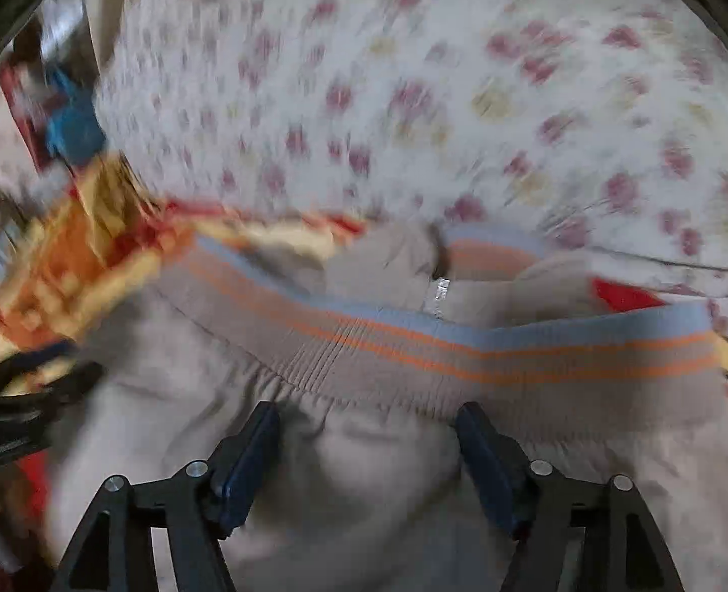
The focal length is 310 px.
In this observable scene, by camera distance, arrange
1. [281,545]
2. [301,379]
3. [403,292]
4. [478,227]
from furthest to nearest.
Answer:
[478,227] → [403,292] → [301,379] → [281,545]

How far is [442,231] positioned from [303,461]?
7.02 inches

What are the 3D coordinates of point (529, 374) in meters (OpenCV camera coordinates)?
(0.070, 0.032, 0.115)

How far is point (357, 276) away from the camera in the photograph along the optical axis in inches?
7.16

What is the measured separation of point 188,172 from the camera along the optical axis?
1.107 ft

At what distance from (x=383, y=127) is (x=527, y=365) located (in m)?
0.19

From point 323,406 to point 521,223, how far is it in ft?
0.57

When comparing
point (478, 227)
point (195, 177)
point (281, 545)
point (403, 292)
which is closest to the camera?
point (281, 545)

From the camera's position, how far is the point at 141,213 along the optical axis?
0.40 meters

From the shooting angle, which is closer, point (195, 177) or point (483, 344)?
point (483, 344)

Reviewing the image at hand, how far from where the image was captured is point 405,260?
177mm

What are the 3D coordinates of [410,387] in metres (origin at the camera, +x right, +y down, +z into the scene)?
(0.019, 0.037, 0.122)

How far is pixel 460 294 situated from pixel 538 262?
0.06 meters

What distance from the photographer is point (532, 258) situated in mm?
172

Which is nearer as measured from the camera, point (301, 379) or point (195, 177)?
point (301, 379)

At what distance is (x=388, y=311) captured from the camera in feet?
0.50

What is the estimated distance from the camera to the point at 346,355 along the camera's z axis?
136 millimetres

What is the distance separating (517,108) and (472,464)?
0.21m

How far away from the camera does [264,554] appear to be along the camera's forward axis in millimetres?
71

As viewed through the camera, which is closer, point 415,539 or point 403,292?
point 415,539

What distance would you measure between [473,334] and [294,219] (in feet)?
0.69

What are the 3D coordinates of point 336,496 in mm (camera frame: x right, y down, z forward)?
(-9, 68, 89)

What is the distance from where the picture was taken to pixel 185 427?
0.11 metres
